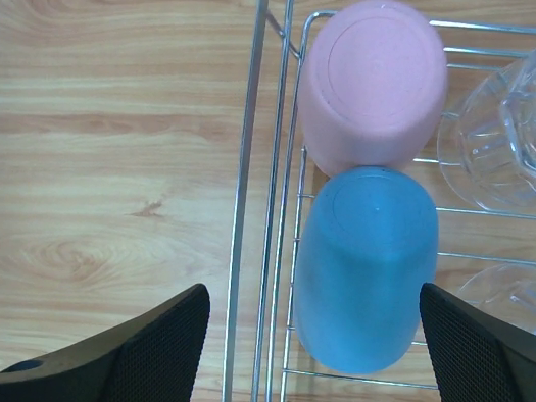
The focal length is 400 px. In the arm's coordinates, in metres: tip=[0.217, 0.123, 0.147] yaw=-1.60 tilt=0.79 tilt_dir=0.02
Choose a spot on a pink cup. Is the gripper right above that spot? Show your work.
Pink cup: pixel (373, 86)
Where the gripper would land: (324, 251)
Gap right in the picture ~ 0.022 m
Gap up in the picture ~ 0.076 m
Picture right, in the arm's axes = (cos(yaw), sin(yaw)) = (cos(-1.60), sin(-1.60)) = (-0.029, -1.000)
Picture up, in the arm's axes = (-sin(yaw), cos(yaw)) = (1.000, -0.029)
Move = gap right * picture right + gap up * picture up = 0.022 * (-0.029, -1.000) + 0.076 * (1.000, -0.029) = (0.075, -0.024) m
Goal = tip + move = (0.217, 0.123) + (0.075, -0.024) = (0.292, 0.099) m
Distance to move = sqrt(0.075**2 + (-0.024)**2) = 0.079 m
Lined up (within 0.02 m)? 0.079 >= 0.02, so no
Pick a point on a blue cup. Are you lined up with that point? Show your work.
Blue cup: pixel (368, 265)
Where the gripper would land: (324, 251)
Gap right in the picture ~ 0.020 m
Gap up in the picture ~ 0.009 m (as if seen from straight overhead; perspective puts the point's pixel below the landing spot)
Picture right, in the arm's axes = (cos(yaw), sin(yaw)) = (cos(-1.60), sin(-1.60)) = (-0.029, -1.000)
Picture up, in the arm's axes = (-sin(yaw), cos(yaw)) = (1.000, -0.029)
Move = gap right * picture right + gap up * picture up = 0.020 * (-0.029, -1.000) + 0.009 * (1.000, -0.029) = (0.008, -0.020) m
Goal = tip + move = (0.217, 0.123) + (0.008, -0.020) = (0.225, 0.103) m
Distance to move = sqrt(0.008**2 + (-0.020)**2) = 0.022 m
Lined up (within 0.02 m)? 0.022 >= 0.02, so no
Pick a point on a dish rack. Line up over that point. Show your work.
Dish rack: pixel (241, 197)
Where the gripper would land: (324, 251)
Gap right in the picture ~ -0.034 m
Gap up in the picture ~ 0.036 m
Picture right, in the arm's axes = (cos(yaw), sin(yaw)) = (cos(-1.60), sin(-1.60)) = (-0.029, -1.000)
Picture up, in the arm's axes = (-sin(yaw), cos(yaw)) = (1.000, -0.029)
Move = gap right * picture right + gap up * picture up = -0.034 * (-0.029, -1.000) + 0.036 * (1.000, -0.029) = (0.037, 0.033) m
Goal = tip + move = (0.217, 0.123) + (0.037, 0.033) = (0.254, 0.156) m
Distance to move = sqrt(0.037**2 + 0.033**2) = 0.050 m
Lined up to begin with (within 0.02 m)? 0.050 >= 0.02, so no
